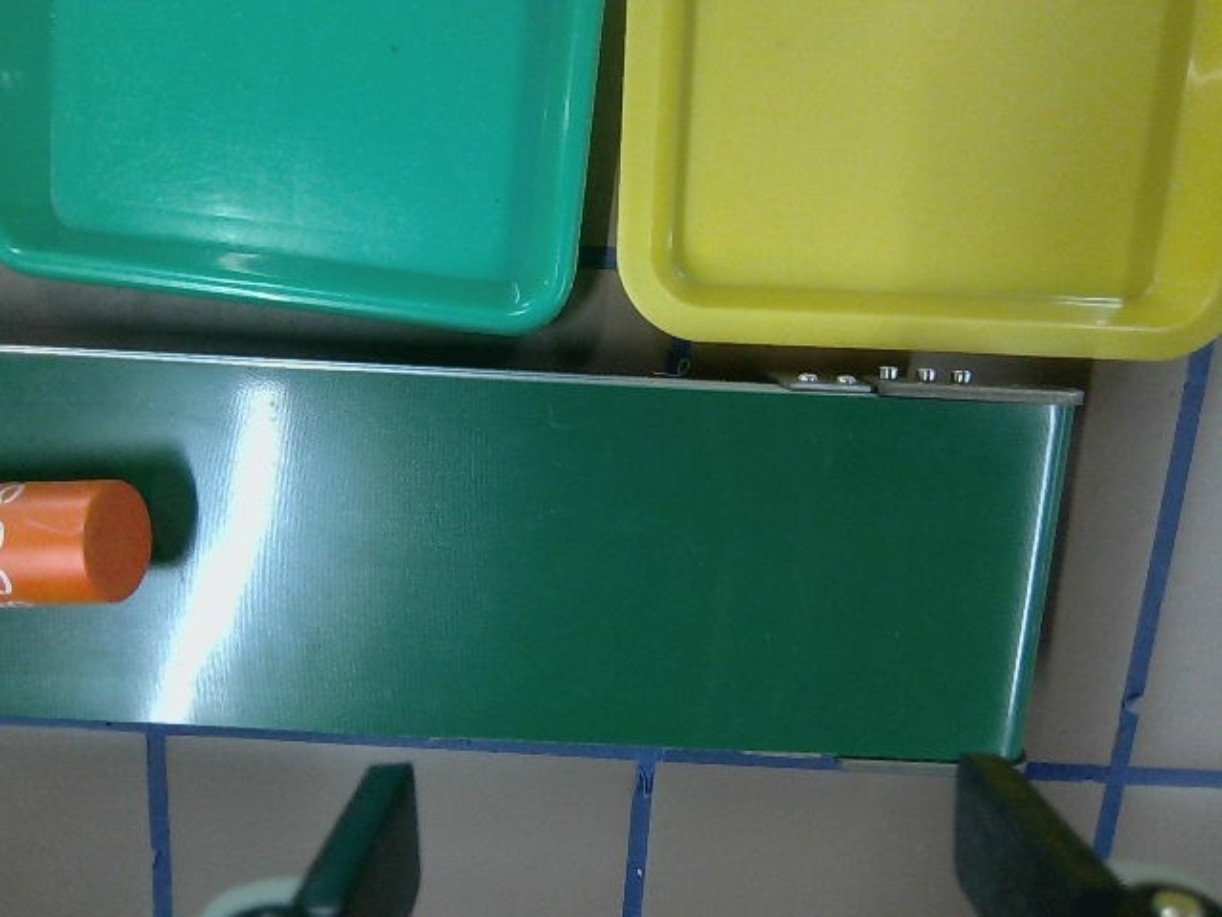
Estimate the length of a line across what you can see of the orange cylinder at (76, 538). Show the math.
Actual span ≈ 4.4 cm
Opposite edges: (76, 482), (76, 602)
Apparent span = 602 - 482 = 120 px
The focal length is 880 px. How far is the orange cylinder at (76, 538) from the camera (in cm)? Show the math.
Distance from the camera = focal length · actual span / apparent span = 880 · 4.4 / 120 = 32.3 cm
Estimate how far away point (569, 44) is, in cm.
35.6
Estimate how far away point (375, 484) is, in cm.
34.3
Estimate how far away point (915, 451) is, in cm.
34.1
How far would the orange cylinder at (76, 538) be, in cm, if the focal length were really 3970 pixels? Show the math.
Distance from the camera = focal length · actual span / apparent span = 3970 · 4.4 / 120 = 145.6 cm
